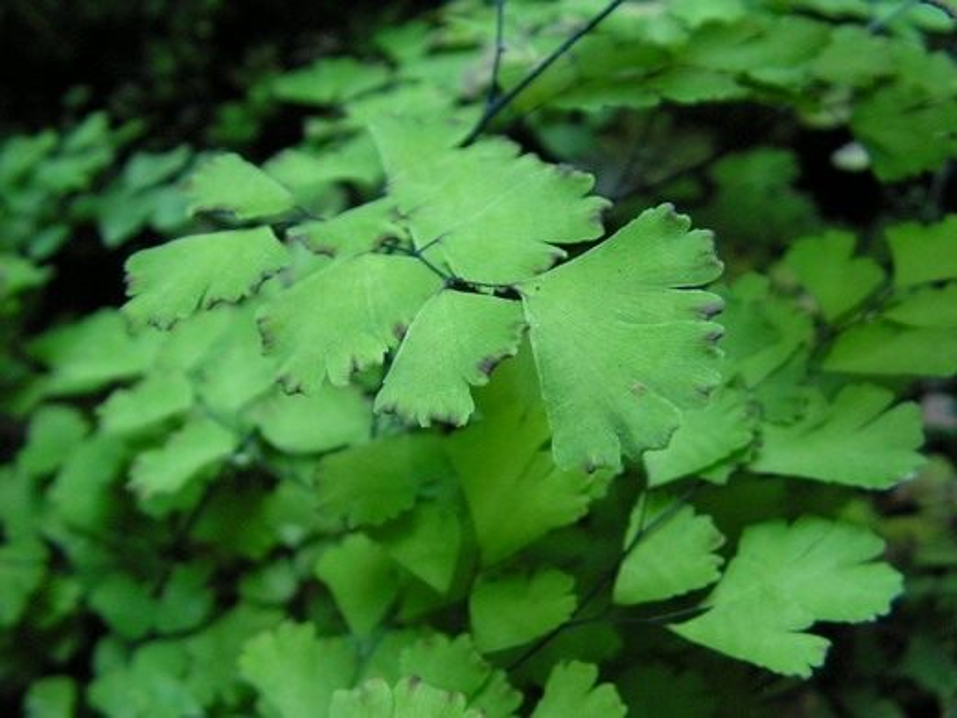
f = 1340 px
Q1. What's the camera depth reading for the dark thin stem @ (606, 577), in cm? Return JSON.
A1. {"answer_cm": 12}

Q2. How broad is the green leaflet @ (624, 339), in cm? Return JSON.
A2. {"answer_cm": 2}

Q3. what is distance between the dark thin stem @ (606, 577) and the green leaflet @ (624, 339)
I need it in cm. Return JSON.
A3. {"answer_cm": 3}

